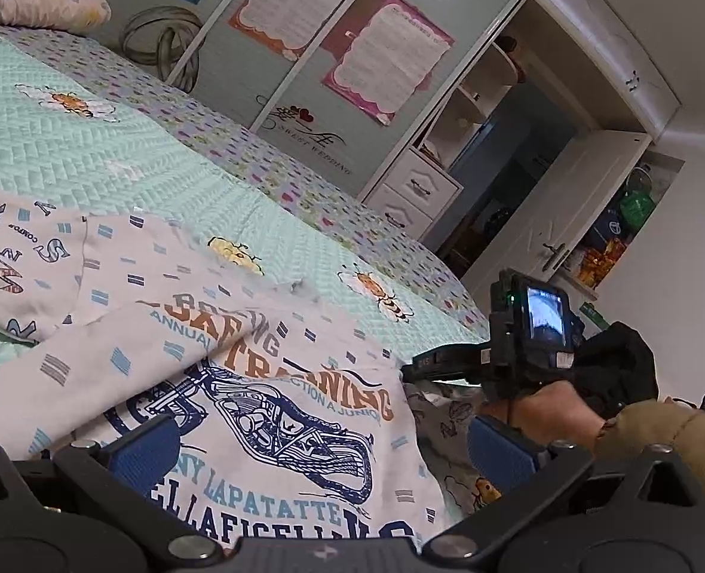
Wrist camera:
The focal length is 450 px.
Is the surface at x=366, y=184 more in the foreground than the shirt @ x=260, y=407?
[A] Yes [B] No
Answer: [B] No
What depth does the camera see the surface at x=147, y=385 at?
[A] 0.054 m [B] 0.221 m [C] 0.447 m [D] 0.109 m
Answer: [B] 0.221 m
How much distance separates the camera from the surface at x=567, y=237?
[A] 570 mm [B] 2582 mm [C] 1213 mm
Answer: [B] 2582 mm
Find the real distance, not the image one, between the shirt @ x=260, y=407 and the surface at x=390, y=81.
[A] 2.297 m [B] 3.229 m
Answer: [A] 2.297 m
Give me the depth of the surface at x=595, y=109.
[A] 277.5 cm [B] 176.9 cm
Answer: [A] 277.5 cm
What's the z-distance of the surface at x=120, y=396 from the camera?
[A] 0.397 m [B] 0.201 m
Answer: [B] 0.201 m
